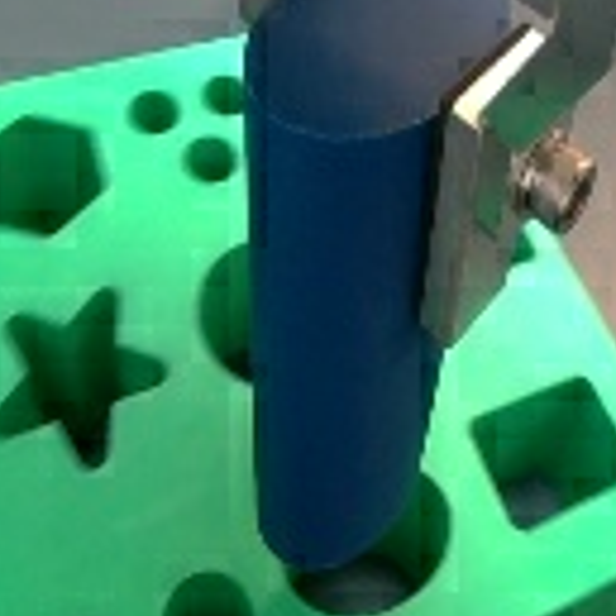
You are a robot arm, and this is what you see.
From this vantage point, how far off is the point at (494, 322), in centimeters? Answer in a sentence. In camera coordinates, the point at (494, 322) has a depth of 27.8 centimeters.
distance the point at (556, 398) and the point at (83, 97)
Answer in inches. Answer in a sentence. Measured point to point, the point at (556, 398) and the point at (83, 97) are 8.3 inches apart.
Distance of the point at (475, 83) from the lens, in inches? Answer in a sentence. The camera is separated from the point at (475, 83) by 4.4 inches.
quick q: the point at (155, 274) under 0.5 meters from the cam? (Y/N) Y
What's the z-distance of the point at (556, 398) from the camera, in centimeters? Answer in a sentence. From the viewpoint of this photo, the point at (556, 398) is 27.2 centimeters away.
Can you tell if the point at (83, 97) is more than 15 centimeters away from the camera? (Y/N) Y
